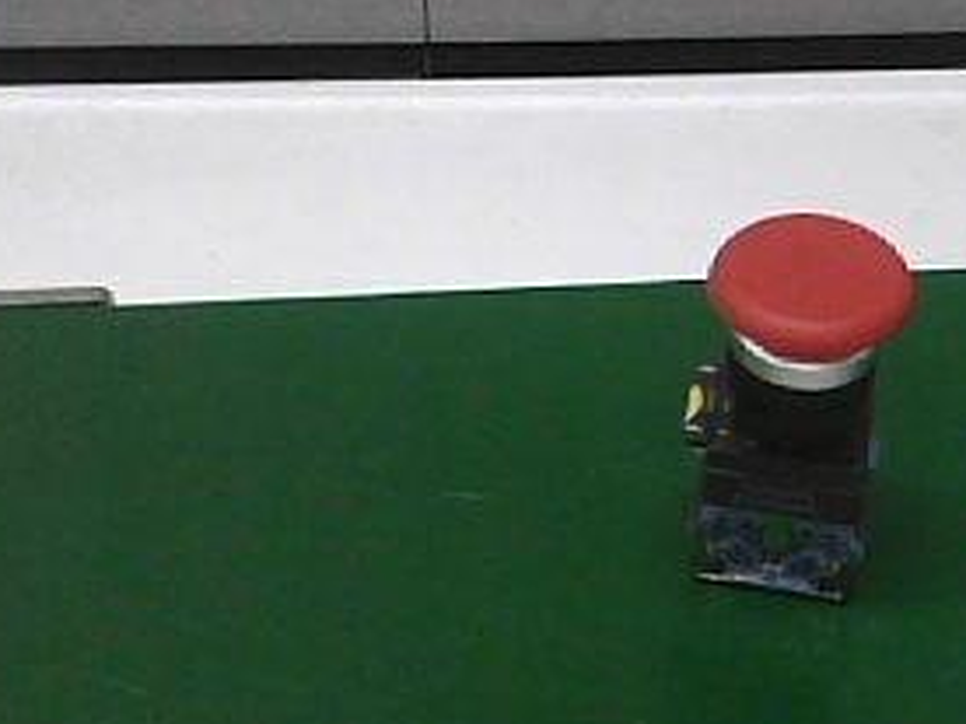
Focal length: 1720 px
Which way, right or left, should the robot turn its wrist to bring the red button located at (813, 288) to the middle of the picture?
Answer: right
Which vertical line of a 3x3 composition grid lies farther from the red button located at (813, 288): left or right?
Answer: left
